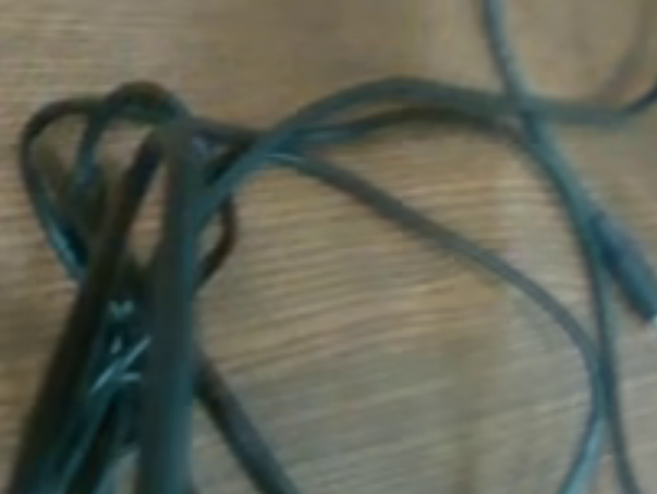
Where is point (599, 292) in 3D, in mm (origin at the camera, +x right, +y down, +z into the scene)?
(76, 13, 313)

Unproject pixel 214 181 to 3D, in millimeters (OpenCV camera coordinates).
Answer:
(-26, -15, 235)

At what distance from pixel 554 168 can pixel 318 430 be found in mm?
116

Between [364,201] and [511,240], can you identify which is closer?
[364,201]

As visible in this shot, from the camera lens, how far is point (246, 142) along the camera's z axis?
0.245 metres

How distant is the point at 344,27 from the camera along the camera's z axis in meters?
0.272

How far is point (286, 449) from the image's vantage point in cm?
23.4

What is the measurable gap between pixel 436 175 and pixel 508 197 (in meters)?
0.026

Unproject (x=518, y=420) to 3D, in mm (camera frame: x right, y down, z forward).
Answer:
(47, 44, 281)

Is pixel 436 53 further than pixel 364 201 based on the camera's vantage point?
Yes

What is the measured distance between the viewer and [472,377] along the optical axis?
274 mm

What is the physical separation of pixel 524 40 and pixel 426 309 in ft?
0.311

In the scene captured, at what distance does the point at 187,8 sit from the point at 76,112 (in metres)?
0.042

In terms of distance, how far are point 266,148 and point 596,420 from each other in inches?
4.84

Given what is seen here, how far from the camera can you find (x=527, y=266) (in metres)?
0.296

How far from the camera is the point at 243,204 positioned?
0.789 ft

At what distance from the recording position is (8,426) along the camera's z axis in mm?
195

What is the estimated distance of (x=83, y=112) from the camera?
0.219 m

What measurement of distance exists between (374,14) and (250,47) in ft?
0.144

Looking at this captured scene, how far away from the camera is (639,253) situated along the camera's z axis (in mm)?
325
